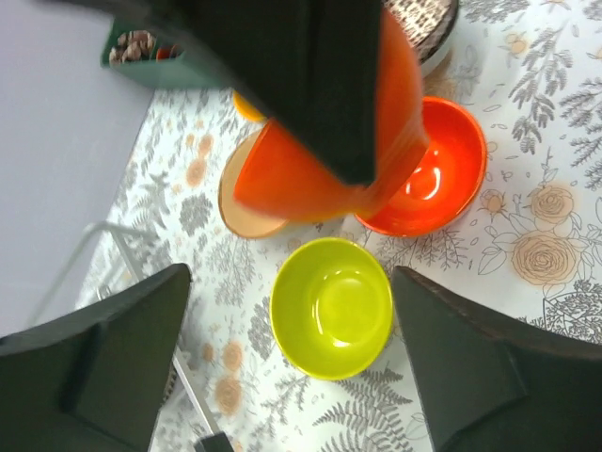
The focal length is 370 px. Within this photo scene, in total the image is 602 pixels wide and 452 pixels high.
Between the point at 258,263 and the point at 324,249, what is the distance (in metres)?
0.114

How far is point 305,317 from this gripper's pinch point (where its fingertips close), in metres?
0.204

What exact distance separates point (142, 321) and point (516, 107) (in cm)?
32.1

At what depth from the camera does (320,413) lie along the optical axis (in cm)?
33.4

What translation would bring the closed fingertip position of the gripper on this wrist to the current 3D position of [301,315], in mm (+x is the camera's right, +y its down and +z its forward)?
(9, 62, 193)

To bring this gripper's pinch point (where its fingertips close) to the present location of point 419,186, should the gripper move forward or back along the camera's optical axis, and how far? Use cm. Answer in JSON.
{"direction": "forward", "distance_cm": 16.1}

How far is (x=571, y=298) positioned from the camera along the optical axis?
0.826 ft

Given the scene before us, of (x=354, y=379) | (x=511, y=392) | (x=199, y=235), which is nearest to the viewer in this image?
(x=511, y=392)

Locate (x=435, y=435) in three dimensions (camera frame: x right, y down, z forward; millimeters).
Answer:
(40, 59, 104)

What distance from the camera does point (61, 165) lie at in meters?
0.571

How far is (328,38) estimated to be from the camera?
4.17 inches

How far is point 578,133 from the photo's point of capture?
0.886 ft

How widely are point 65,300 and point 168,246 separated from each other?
269mm

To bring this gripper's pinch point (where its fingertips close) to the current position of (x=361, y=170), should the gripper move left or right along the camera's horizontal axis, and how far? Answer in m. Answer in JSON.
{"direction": "right", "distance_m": 0.025}

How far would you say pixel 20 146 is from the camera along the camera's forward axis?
52.3 centimetres

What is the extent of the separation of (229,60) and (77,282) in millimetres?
654

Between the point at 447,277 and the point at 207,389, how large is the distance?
0.944 ft

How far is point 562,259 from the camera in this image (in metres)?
0.259

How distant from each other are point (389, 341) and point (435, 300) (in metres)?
0.227

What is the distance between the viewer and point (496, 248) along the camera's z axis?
11.19 inches

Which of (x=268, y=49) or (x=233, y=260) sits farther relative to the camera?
(x=233, y=260)

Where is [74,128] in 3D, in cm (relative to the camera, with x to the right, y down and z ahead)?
(-34.2, -15.8, 57.2)

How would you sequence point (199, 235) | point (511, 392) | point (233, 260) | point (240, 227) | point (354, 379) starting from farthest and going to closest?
point (199, 235), point (233, 260), point (240, 227), point (354, 379), point (511, 392)

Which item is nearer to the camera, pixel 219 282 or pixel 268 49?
pixel 268 49

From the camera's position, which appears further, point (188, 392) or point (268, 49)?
point (188, 392)

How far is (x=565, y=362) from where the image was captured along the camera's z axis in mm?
54

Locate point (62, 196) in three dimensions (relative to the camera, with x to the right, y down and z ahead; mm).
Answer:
(-369, -53, 584)
